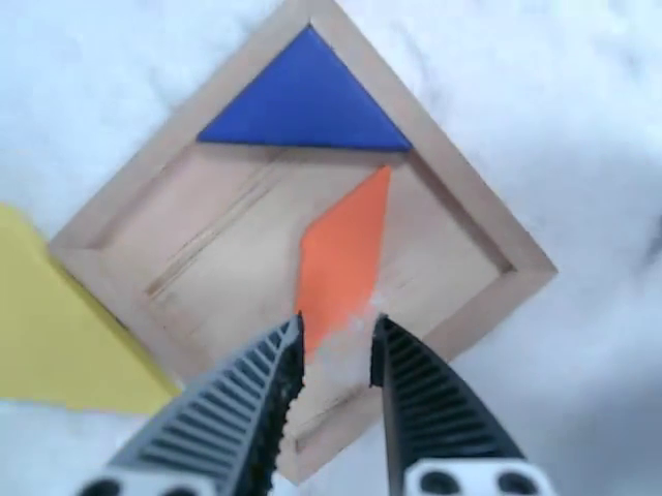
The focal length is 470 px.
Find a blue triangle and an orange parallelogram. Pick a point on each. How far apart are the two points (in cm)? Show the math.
Blue triangle: pixel (304, 104), depth: about 13.4 cm
Orange parallelogram: pixel (341, 249), depth: about 15.0 cm
Offset in the image plane: about 4.3 cm
Depth offset = 15.0 - 13.4 = 1.6 cm
Straight-line distance = sqrt(offset in the image plane^2 + depth offset^2) = sqrt(4.3^2 + 1.6^2) = 4.6 cm
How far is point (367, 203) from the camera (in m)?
0.145
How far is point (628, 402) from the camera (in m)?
0.171
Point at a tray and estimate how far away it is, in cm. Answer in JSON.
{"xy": [460, 186], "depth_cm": 14.1}
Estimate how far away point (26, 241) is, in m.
0.149
